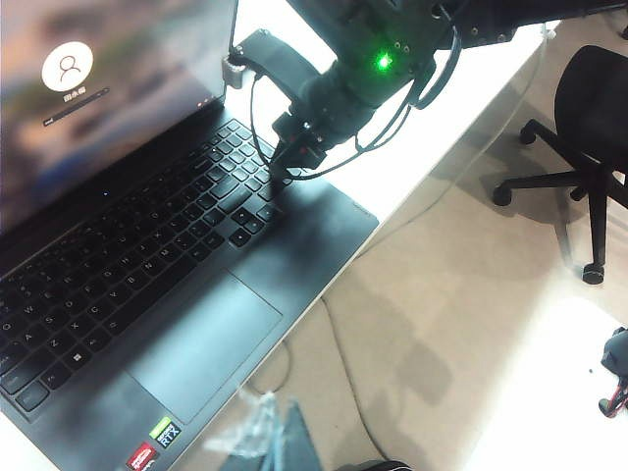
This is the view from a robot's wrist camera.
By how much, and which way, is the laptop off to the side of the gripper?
Left 14.4 centimeters.
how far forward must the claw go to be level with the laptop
28.4 centimeters.
